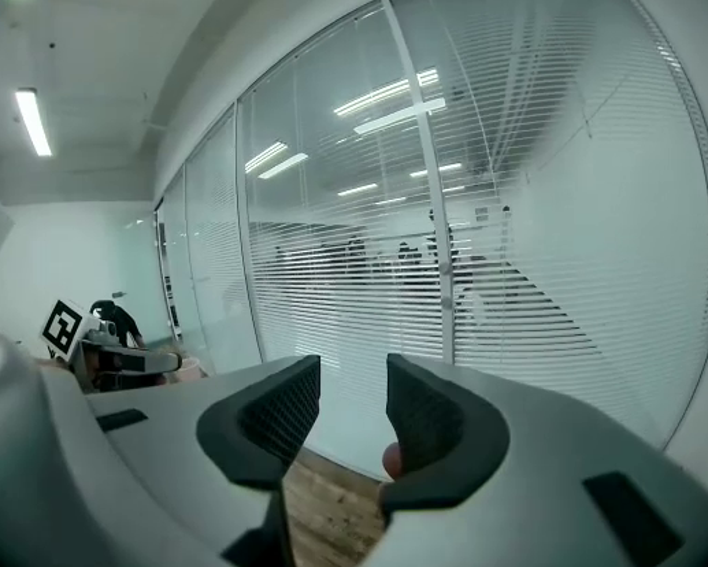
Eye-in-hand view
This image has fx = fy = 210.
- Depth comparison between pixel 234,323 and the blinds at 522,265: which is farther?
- Pixel 234,323.
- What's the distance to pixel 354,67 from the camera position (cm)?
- It's about 58.0cm away.
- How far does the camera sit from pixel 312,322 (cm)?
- Around 96.7cm.
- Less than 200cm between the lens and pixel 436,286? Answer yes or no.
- yes
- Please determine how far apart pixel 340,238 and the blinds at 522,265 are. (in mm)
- Somewhere around 628mm.
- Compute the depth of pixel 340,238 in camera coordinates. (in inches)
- 31.3in.
